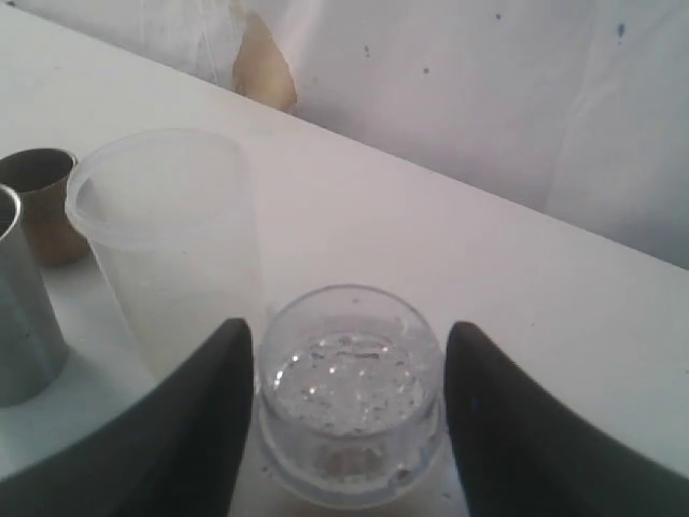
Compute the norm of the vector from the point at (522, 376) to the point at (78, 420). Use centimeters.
30.2 centimetres.
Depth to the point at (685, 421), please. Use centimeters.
29.4 centimetres.
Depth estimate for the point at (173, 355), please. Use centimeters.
32.3 centimetres.
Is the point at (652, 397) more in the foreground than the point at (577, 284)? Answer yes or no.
Yes.
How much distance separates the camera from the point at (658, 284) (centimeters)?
37.8 centimetres.
